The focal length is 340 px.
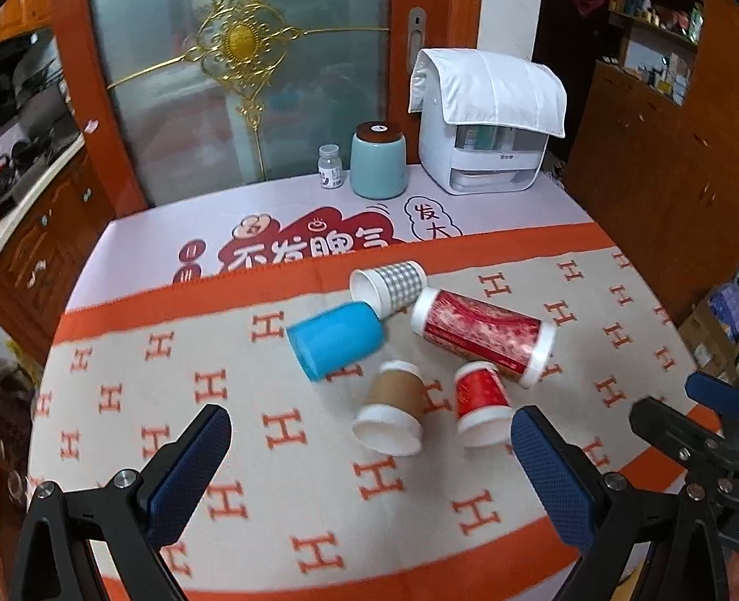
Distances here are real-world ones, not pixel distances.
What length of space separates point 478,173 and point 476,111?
161mm

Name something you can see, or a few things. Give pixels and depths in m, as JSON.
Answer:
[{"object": "tall red cup", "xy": [483, 334], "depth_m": 0.375}, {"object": "brown cup", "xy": [389, 408], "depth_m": 0.318}, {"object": "blue cup", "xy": [337, 341], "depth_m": 0.384}, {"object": "small red cup", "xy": [481, 402], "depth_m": 0.327}, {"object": "table", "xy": [98, 380], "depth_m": 0.386}, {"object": "checked cup", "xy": [391, 285], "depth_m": 0.429}]

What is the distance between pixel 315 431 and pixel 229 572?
0.670ft

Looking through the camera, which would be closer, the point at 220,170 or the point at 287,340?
the point at 287,340

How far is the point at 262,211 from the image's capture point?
64.5 cm

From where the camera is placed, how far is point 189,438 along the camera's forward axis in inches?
3.36

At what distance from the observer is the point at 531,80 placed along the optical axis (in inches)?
19.73

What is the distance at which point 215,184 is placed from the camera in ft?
2.42

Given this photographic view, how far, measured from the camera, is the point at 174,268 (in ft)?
1.77

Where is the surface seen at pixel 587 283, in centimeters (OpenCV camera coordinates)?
(40.3, -3.6, 52.6)

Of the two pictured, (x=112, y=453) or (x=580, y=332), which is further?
(x=580, y=332)

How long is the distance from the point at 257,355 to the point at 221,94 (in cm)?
56.4

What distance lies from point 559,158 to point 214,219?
118.21 inches

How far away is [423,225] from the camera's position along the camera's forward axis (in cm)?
61.0

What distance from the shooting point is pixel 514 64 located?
49.4 cm

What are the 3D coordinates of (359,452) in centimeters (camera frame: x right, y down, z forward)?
(-1.1, 17.2, 35.1)

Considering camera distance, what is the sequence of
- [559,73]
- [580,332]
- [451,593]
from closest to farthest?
1. [451,593]
2. [580,332]
3. [559,73]

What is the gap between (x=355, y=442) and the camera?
35.8cm
